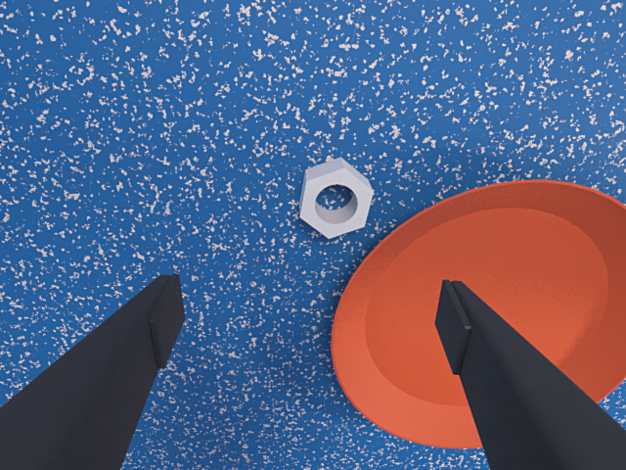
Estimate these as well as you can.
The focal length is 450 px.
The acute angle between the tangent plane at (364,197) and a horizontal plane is 0 deg.
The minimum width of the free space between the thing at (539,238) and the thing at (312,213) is 0.011 m.
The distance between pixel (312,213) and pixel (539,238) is 0.125 m.
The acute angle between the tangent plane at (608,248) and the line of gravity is 54 deg.
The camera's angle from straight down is 27 deg.
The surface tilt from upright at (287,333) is 90 deg.
